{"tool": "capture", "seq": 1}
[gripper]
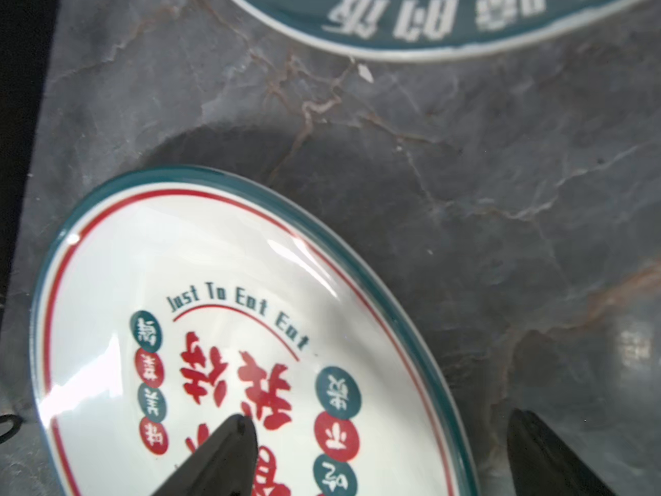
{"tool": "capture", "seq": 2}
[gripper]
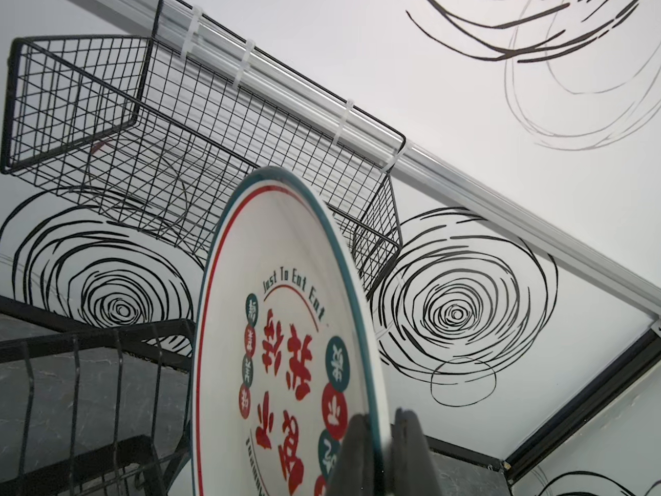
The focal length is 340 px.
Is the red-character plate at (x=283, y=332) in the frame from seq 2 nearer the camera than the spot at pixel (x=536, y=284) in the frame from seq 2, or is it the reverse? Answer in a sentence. The red-character plate at (x=283, y=332) in the frame from seq 2 is closer to the camera.
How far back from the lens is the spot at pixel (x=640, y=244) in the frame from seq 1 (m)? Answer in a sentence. It's roughly 0.078 meters from the lens.
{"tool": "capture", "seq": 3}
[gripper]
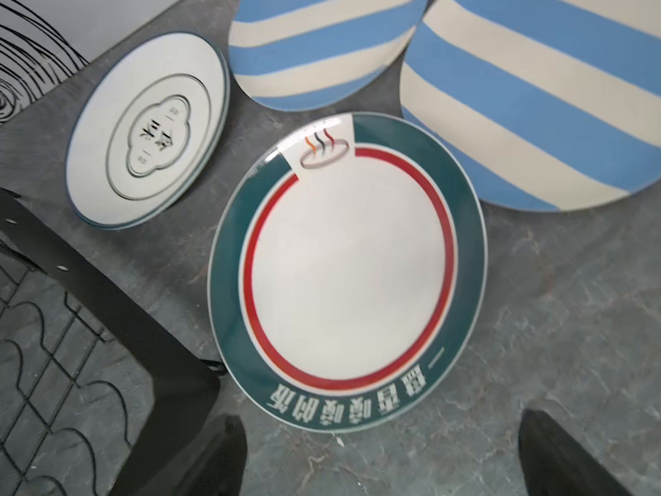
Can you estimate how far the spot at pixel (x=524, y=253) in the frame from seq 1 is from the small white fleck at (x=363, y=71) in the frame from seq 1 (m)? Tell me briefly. About 0.071 meters.
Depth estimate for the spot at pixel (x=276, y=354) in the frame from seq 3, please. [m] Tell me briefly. 0.250 meters.
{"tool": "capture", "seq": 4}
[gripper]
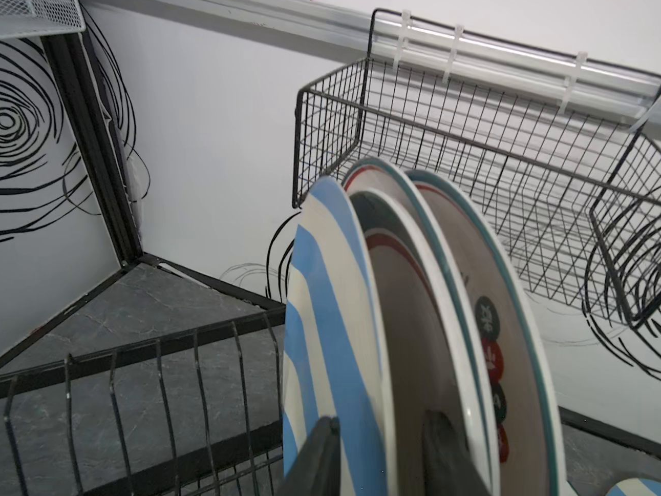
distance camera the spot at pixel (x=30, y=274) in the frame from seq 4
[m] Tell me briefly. 0.580 meters or so.
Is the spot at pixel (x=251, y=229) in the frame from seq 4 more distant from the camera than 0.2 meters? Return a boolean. true
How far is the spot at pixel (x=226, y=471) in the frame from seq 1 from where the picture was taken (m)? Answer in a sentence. The camera is 0.084 meters from the spot at pixel (x=226, y=471) in the frame from seq 1.
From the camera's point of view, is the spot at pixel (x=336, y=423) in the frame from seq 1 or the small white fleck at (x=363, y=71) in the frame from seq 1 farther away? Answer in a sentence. The farther one is the spot at pixel (x=336, y=423) in the frame from seq 1.
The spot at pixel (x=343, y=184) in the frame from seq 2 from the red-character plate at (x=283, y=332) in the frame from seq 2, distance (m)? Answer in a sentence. My estimate is 0.274 meters.
